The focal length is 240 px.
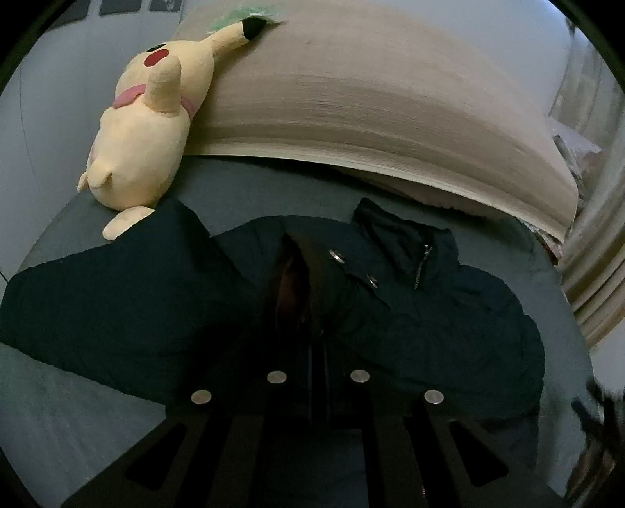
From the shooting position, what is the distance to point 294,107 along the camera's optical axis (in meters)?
0.352

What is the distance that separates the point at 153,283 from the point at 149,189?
16.4 cm

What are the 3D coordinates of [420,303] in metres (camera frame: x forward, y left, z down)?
(0.276, -0.135, 0.044)

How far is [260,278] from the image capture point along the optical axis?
0.238m

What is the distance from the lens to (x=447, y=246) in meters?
0.313

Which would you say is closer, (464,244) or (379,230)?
(379,230)

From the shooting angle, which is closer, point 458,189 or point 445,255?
point 445,255

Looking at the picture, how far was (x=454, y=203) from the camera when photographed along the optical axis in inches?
18.28

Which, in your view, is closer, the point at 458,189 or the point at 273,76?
the point at 273,76

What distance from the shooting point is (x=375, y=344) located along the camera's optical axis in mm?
233

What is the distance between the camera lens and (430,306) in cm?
27.8

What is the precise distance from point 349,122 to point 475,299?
35.0 centimetres

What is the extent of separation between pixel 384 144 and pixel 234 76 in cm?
30.4

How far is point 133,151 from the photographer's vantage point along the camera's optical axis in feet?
0.707

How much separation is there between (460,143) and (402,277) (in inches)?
11.20

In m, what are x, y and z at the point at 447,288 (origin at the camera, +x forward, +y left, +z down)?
(0.301, -0.192, 0.029)

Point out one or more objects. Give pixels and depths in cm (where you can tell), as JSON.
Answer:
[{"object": "bed", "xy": [59, 410]}, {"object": "jacket", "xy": [409, 313], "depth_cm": 26.4}]

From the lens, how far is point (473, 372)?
22.5 cm
